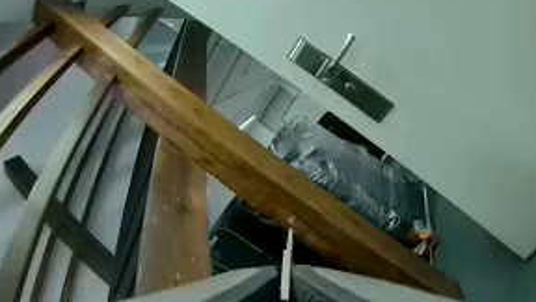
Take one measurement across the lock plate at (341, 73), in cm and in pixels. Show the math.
Actual size ≈ 34.4 cm
Edge pixels: (292, 45), (386, 113)
Size in pixels = √((386 - 292)² + (113 - 45)²) = 116 px
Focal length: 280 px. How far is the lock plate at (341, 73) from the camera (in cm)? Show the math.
Distance = focal length · actual size / size in pixels = 280 · 34.4 / 116 = 83.0 cm
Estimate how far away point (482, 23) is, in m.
0.665
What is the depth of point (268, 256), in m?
1.395
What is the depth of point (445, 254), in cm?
131.0
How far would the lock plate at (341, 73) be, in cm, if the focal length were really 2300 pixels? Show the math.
Distance = focal length · actual size / size in pixels = 2300 · 34.4 / 116 = 682.1 cm
